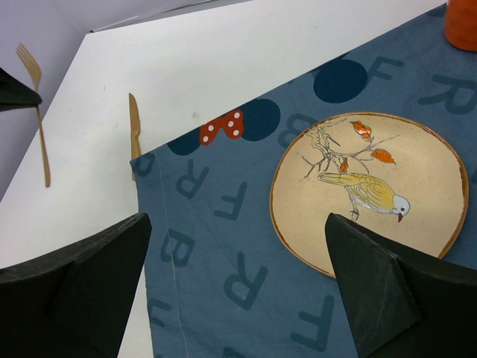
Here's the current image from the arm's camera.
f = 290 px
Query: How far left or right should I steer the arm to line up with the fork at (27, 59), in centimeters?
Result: 29.9 cm to the left to line up with the fork at (27, 59).
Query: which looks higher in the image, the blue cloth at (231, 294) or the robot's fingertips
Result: In the image, the robot's fingertips appear higher than the blue cloth at (231, 294).
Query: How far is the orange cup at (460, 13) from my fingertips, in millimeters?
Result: Distance is 359 mm.
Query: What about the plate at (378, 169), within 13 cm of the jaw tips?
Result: no
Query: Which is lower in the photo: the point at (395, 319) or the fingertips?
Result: In the photo, the point at (395, 319) appears lower than the fingertips.
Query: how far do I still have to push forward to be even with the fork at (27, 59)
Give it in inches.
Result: Roughly 12.4 in ahead of the tips.
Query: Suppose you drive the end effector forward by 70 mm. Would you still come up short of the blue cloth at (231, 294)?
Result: no
